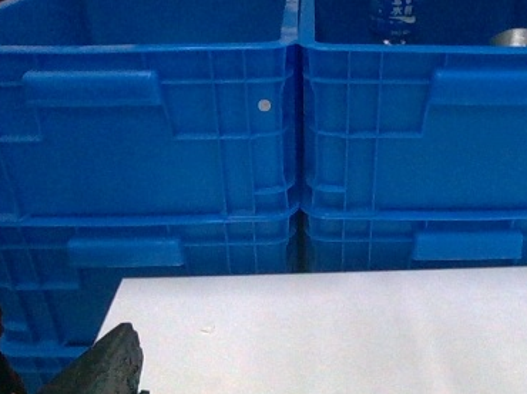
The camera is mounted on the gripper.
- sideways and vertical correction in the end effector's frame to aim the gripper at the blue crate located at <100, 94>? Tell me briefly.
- Move the gripper 18.5 cm left and 7.2 cm down.
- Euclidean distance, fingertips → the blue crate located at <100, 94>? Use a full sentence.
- The blue crate located at <100, 94> sits 40.5 cm from the gripper's fingertips.
